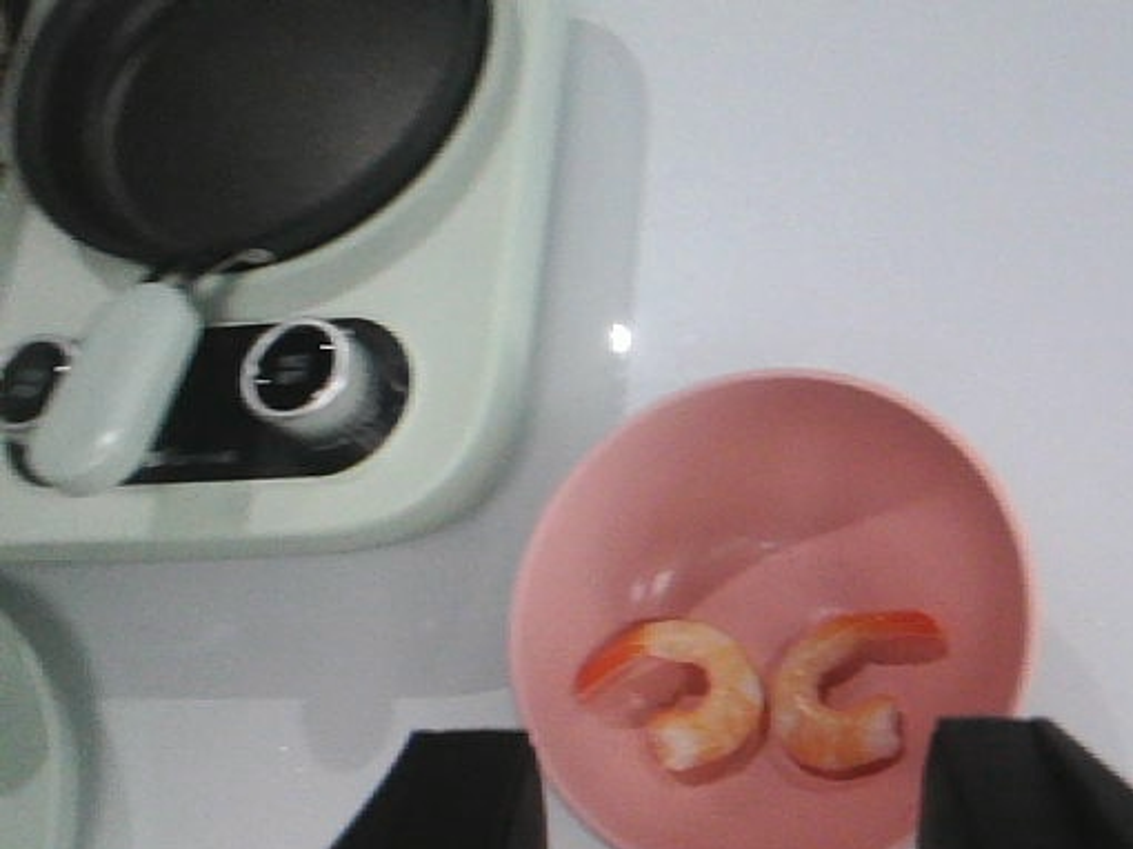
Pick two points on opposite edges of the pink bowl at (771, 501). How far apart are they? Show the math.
Actual size ≈ 13.4 cm
Edges: (603, 835), (929, 416)
Size in the image = √((929 − 603)² + (835 − 416)²) = 531 px
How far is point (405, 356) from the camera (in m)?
0.323
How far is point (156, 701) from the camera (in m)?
0.371
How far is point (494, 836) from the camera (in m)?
0.090
